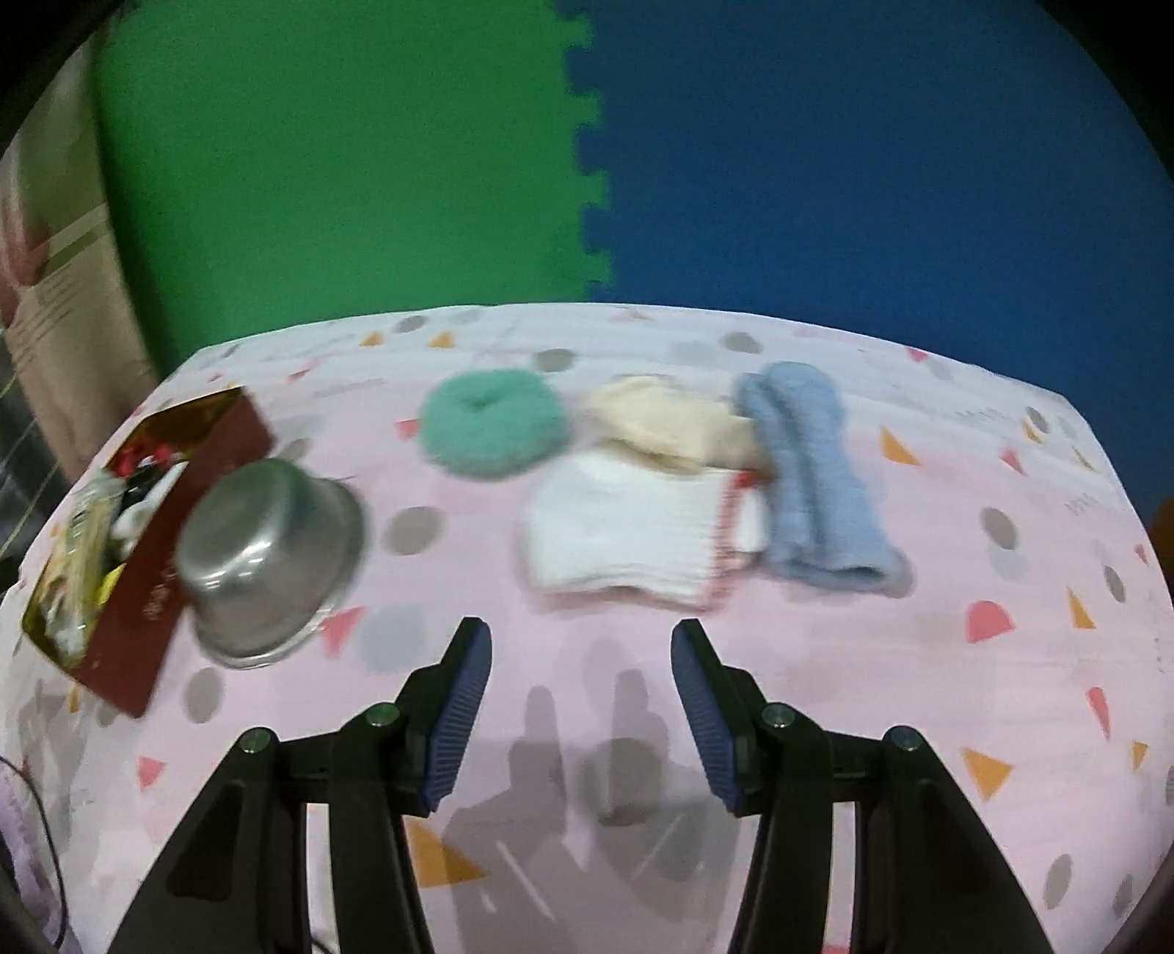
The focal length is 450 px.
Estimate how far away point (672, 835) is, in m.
0.117
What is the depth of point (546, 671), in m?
0.162
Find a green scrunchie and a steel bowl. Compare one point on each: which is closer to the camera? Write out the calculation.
Green scrunchie: pixel (491, 425), depth: about 22.6 cm
Steel bowl: pixel (271, 548), depth: about 16.7 cm
Depths: 16.7 < 22.6
Answer: steel bowl
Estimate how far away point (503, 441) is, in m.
0.224
